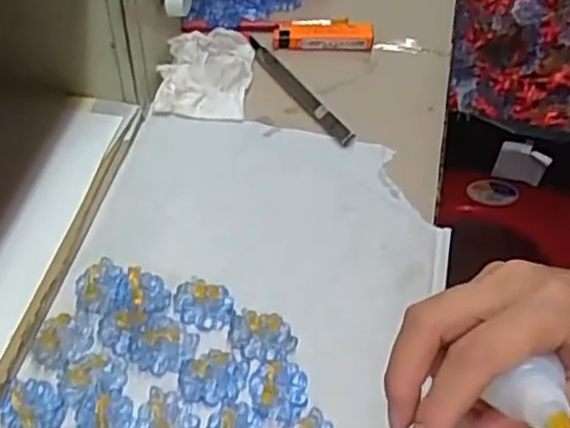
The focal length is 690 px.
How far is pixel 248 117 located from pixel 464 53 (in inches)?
18.18

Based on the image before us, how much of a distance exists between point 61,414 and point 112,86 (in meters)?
0.234

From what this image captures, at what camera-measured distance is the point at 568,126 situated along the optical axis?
781 mm

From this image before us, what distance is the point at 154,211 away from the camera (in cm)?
46.9

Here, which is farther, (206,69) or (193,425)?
(206,69)

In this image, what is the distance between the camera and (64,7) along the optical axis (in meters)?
0.452

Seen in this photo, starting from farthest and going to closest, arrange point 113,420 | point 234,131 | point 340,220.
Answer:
point 234,131, point 340,220, point 113,420

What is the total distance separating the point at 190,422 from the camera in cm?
35.8

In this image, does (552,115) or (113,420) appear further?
(552,115)

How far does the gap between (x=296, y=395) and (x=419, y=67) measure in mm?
300

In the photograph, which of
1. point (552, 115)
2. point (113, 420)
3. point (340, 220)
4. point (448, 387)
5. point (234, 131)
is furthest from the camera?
point (552, 115)

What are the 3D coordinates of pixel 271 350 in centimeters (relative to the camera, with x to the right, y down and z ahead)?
(-0.8, 7.7, 39.0)

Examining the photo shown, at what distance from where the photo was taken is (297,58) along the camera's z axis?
0.566 m

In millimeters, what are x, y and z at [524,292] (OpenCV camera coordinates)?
(88, 29, 261)

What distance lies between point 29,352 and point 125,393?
0.196 feet

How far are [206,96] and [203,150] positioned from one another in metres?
0.046

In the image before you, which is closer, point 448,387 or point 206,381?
point 448,387

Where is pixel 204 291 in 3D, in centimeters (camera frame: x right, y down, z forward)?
(-4.8, 4.6, 40.6)

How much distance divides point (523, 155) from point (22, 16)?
522 millimetres

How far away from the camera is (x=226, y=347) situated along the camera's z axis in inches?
15.33

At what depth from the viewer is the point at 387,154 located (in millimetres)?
490

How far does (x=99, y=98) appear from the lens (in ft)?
1.604

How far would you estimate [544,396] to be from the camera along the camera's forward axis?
0.234m
